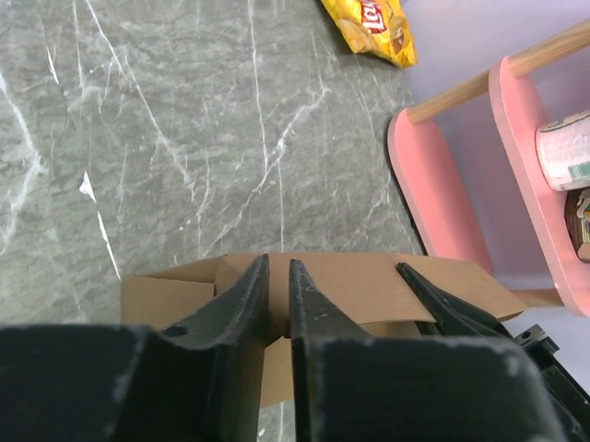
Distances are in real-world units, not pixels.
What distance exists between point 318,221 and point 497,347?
1.466 feet

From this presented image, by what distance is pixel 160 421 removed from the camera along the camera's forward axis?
41 mm

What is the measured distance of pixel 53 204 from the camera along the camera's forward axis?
29.5cm

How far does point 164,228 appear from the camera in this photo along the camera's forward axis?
0.349 m

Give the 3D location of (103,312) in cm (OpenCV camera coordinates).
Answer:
(-16.1, 7.6, 30.4)

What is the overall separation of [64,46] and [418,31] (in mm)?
630

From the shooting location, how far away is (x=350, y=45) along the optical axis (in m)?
0.529

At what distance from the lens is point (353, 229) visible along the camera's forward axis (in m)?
0.519

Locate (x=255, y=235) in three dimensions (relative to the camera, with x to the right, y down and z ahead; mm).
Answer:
(-43, 14, 414)

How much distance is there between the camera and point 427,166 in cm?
62.7

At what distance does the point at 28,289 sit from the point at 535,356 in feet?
1.195

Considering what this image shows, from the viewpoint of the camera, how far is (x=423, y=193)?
1.975ft

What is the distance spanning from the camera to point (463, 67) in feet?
2.162

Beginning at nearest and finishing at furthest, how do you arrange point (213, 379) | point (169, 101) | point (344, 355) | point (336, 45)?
1. point (344, 355)
2. point (213, 379)
3. point (169, 101)
4. point (336, 45)

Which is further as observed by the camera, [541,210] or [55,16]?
[541,210]

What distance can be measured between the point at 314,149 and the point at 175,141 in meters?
0.198

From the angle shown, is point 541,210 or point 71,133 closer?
point 71,133
